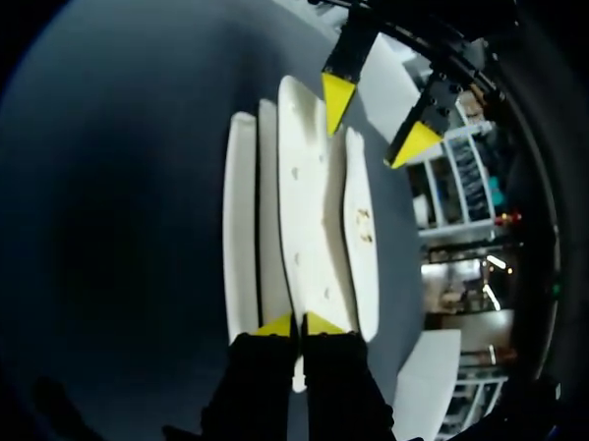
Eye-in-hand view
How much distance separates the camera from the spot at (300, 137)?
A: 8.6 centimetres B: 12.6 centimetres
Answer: B: 12.6 centimetres
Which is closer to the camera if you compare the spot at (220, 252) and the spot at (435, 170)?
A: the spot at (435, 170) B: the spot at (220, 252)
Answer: B: the spot at (220, 252)
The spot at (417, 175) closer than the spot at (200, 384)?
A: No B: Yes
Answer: A: No
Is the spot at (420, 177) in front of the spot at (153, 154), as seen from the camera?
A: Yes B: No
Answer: B: No
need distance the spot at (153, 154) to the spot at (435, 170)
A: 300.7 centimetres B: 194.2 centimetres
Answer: A: 300.7 centimetres
